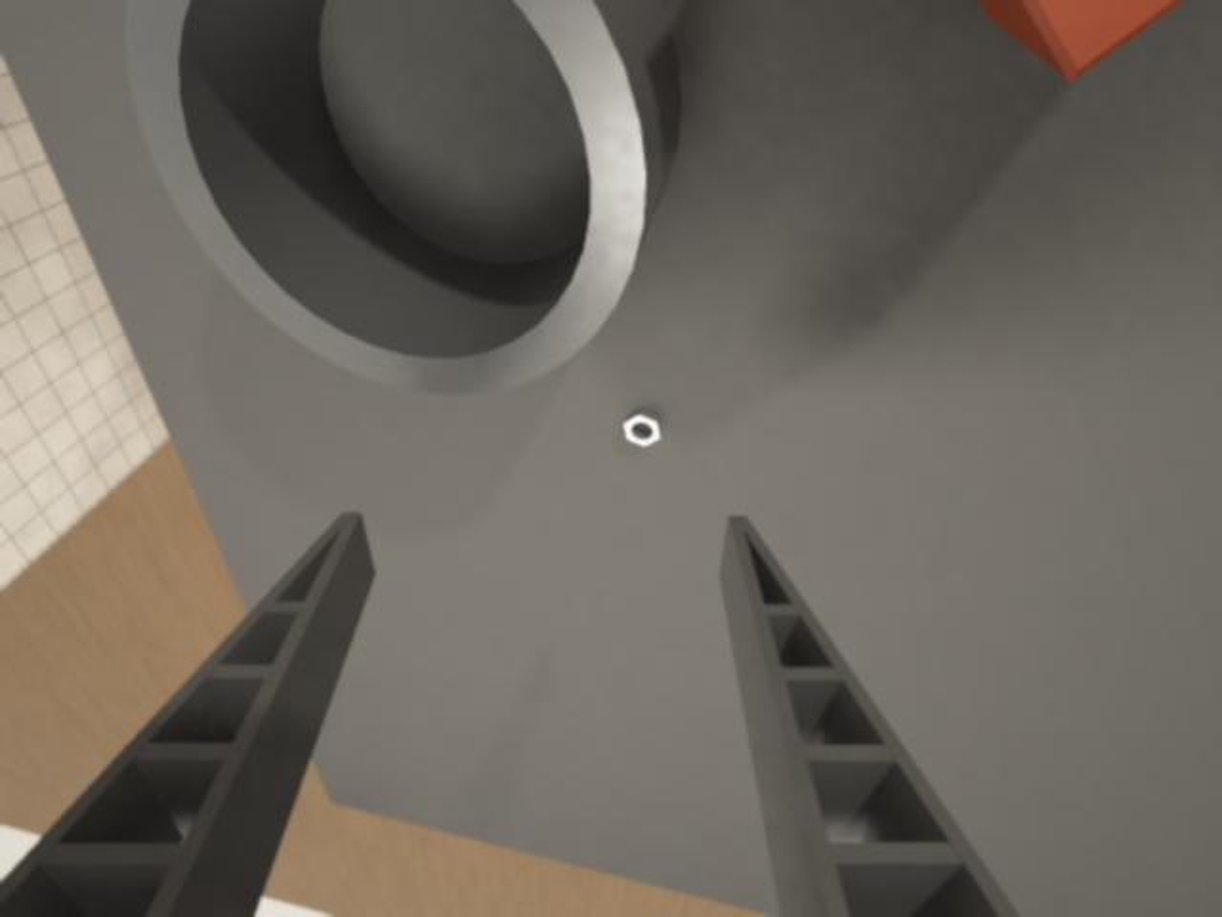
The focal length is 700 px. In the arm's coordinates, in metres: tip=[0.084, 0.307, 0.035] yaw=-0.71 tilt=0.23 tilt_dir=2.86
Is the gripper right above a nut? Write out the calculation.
Nut: pixel (638, 432)
Spot straight below the gripper: (616, 357)
Offset right in the image: about 0.008 m
Offset up in the image: about -0.025 m
Image right, in the arm's axes = (cos(yaw), sin(yaw)) = (cos(-0.71), sin(-0.71)) = (0.758, -0.652)
Image up, in the arm's axes = (-sin(yaw), cos(yaw)) = (0.652, 0.758)
Move = offset right * image right + offset up * image up = 0.008 * (0.758, -0.652) + (-0.025) * (0.652, 0.758) = (-0.010, -0.024) m
Goal = tip + move = (0.084, 0.307) + (-0.010, -0.024) = (0.074, 0.283) m
Length of the move = sqrt((-0.010)^2 + (-0.024)^2) = 0.026 m
Lined up (within 0.02 m)? 0.026 >= 0.02, so no
